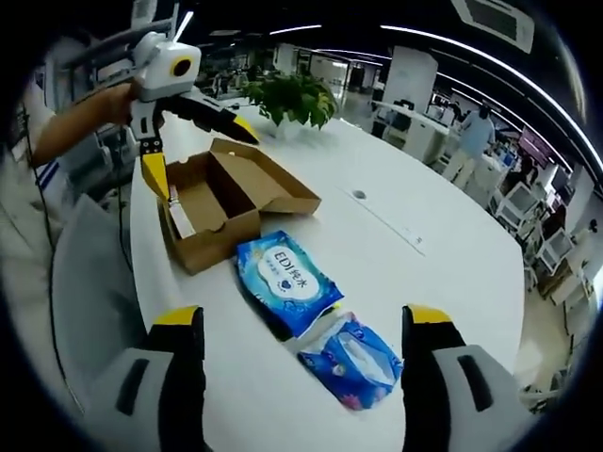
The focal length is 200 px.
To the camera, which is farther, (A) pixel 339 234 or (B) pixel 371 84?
(B) pixel 371 84

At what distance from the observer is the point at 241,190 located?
36.3cm

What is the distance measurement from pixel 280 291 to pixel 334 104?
2.596ft

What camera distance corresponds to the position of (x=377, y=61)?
396.8cm

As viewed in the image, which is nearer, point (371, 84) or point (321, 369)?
point (321, 369)

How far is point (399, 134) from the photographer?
365.9 cm

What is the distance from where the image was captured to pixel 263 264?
309 mm

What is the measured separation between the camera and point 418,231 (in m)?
0.47

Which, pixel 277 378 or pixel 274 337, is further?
pixel 274 337

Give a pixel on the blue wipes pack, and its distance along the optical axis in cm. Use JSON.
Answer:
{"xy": [283, 278], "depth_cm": 29.4}

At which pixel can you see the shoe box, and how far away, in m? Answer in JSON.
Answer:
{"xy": [226, 202], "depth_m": 0.449}

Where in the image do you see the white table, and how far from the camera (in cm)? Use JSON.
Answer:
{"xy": [443, 254], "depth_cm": 41.8}

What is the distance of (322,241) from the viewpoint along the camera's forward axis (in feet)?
1.35

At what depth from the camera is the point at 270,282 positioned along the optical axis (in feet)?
0.94

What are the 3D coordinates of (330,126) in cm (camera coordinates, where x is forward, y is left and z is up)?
(101.7, -15.5, 53.9)

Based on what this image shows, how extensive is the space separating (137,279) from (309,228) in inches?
15.29

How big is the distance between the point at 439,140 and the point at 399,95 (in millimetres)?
2735

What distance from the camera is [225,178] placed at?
418mm

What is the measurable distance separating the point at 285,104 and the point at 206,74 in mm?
5992

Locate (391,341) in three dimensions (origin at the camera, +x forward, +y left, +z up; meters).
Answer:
(0.265, -0.149, -0.199)
